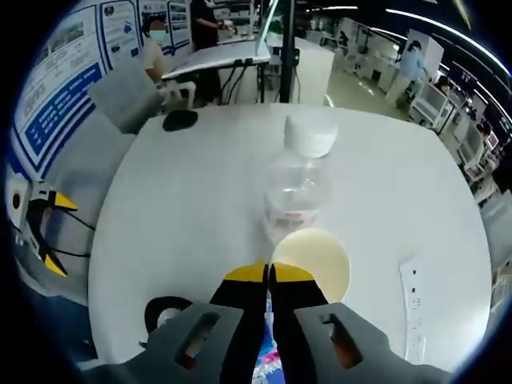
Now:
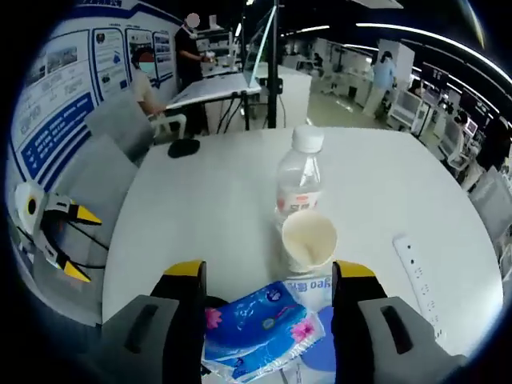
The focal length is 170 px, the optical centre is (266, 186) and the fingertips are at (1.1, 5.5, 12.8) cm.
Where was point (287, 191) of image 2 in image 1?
[275, 205]
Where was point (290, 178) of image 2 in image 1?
[280, 189]
